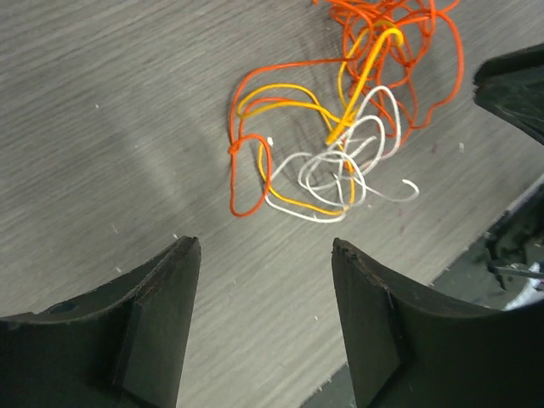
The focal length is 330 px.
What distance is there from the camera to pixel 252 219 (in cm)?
21.2

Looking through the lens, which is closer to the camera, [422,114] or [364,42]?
[364,42]

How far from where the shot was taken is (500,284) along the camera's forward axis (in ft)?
1.159

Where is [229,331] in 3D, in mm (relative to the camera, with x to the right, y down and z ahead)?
(-29, 83, 218)

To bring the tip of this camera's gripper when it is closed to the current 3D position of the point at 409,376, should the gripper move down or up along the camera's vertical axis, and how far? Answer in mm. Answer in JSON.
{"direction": "down", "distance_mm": 18}

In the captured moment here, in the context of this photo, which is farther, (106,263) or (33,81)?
(106,263)

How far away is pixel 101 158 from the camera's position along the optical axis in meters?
0.167

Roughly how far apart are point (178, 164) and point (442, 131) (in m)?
0.218

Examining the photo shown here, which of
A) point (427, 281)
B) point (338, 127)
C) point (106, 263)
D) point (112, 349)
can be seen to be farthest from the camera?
point (427, 281)

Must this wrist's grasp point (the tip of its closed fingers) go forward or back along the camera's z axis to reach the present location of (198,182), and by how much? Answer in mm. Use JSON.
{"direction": "forward", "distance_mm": 43}

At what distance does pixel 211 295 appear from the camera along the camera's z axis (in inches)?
8.18

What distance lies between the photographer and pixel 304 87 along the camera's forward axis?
0.695 feet

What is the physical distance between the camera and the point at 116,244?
0.178 m

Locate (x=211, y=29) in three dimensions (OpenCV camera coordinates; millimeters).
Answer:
(-34, -96, 180)

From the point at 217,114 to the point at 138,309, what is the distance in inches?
5.29

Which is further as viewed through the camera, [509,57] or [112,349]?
[509,57]

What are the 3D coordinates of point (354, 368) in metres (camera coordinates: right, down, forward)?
(0.028, 0.056, 0.113)

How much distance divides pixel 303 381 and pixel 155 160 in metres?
0.197

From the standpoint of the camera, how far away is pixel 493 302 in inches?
13.87

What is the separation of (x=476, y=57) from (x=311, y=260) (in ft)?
0.732

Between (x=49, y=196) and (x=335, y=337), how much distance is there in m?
0.216

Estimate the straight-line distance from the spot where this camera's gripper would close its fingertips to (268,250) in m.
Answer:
0.072

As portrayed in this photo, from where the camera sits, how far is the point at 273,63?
200 millimetres

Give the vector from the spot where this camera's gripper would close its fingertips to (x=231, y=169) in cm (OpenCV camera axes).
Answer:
(-2.1, -4.0, 5.0)

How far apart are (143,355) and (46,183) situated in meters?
0.118

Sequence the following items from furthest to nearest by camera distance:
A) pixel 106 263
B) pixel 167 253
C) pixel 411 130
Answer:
pixel 411 130 > pixel 106 263 > pixel 167 253

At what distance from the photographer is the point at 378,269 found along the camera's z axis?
0.103 meters
